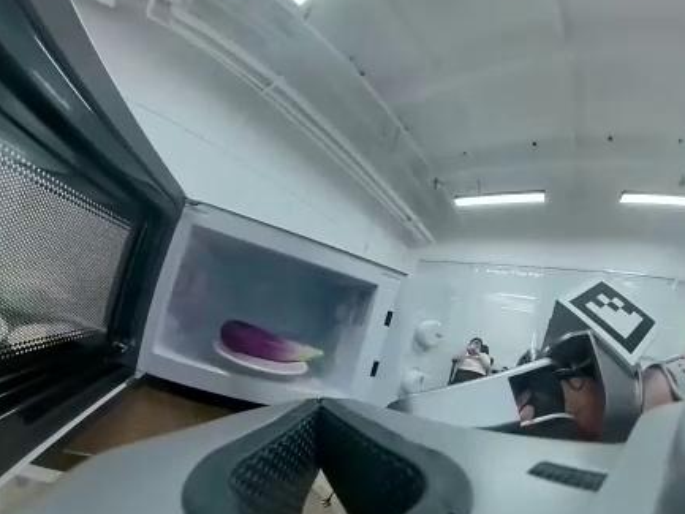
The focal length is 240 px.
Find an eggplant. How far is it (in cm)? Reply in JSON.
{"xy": [245, 339], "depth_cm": 34.4}
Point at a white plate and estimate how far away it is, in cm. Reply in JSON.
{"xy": [280, 369], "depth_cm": 32.5}
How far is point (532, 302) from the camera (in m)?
2.919
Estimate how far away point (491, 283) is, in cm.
337.5
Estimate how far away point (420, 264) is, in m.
4.211
